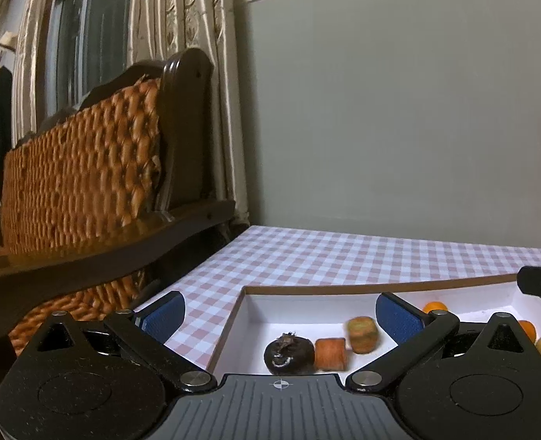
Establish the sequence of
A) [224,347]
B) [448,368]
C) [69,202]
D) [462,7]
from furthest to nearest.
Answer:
1. [69,202]
2. [462,7]
3. [224,347]
4. [448,368]

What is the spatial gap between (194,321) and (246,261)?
170 mm

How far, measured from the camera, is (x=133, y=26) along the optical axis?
23.99 inches

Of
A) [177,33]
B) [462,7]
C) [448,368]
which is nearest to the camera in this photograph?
[448,368]

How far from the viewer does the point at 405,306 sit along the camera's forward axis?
0.364 ft

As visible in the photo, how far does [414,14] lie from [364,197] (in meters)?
0.400

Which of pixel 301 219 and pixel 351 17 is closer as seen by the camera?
pixel 351 17

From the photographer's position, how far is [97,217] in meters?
0.588

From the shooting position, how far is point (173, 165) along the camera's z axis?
53.2 centimetres

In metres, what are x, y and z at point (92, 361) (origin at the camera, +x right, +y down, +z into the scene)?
(-0.047, 0.037, 0.060)

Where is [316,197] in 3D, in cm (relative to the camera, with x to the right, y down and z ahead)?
(9.7, -4.9, 61.9)

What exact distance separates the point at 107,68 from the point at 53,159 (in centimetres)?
55.7

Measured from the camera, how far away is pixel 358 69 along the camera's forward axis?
503 millimetres

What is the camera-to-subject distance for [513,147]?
0.398 m

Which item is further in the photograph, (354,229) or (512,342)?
(354,229)

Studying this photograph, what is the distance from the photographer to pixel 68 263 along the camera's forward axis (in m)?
0.286

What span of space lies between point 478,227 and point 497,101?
253mm

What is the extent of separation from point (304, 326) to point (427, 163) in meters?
0.398

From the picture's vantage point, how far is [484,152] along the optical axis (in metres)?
0.431

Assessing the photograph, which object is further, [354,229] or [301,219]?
[301,219]

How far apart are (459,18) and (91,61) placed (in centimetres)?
145.2

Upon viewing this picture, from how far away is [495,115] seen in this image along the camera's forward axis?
401mm

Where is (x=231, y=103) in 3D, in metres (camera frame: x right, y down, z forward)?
(-0.085, -0.250, 0.591)
